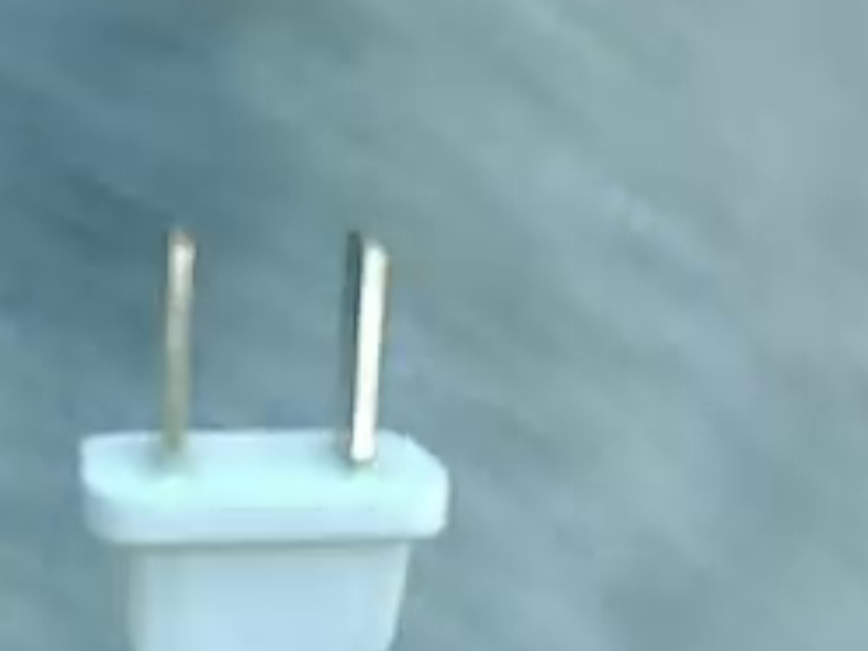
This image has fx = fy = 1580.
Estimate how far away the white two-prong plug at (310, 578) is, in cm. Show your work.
Real span ≈ 2.2 cm
Edges: (129, 621), (412, 554)
Span in the image = √((412 - 129)² + (621 - 554)²) = 291 px
Depth = focal length · real span / span in the image = 1580 · 2.2 / 291 = 11.9 cm
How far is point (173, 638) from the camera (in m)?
0.118
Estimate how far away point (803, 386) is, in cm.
19.9
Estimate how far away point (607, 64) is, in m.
0.197
